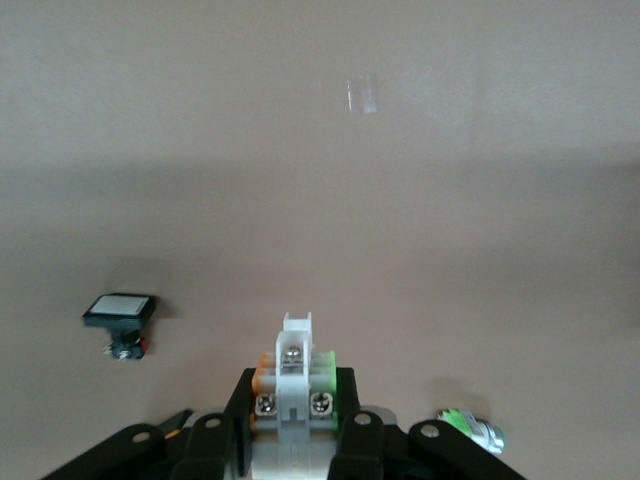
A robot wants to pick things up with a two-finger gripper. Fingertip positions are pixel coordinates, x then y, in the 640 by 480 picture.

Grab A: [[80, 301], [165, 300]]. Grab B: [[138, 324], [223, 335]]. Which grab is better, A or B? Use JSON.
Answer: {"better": "A", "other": "finger_hits_object"}

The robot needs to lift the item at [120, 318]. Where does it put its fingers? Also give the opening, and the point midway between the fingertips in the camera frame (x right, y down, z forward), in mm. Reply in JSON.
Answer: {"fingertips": [[82, 308], [163, 303]], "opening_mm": 75, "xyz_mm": [-183, 56, 352]}

